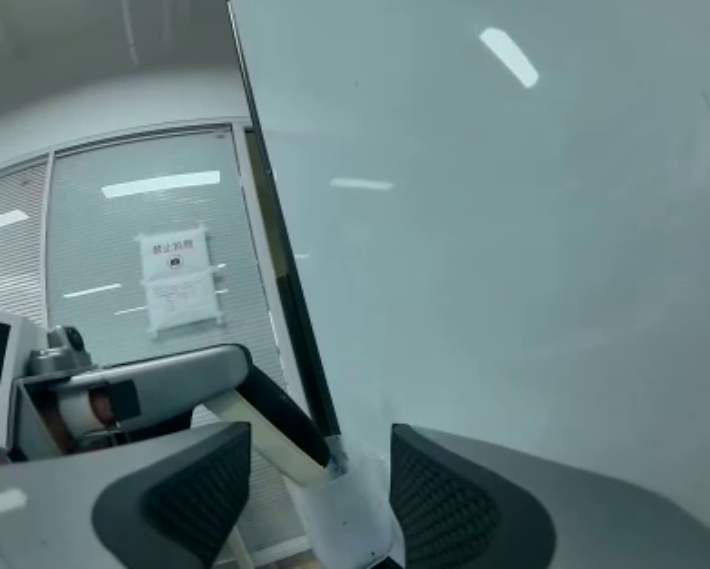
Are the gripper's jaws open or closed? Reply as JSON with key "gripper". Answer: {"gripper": "open"}
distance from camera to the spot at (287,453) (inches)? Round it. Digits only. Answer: 6
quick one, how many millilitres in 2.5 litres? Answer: 2500 mL
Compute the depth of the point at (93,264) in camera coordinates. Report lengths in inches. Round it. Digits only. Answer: 37
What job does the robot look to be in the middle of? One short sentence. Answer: It seems to be working close to a large glossy white panel, possibly a whiteboard, but the exact task isn't clear.
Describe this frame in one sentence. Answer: A wrist-camera view of two dark textured gripper fingers in front of a big glossy pale panel, with a robot arm and a paper notice on a glass partition with blinds at left.
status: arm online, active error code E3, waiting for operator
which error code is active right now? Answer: E3
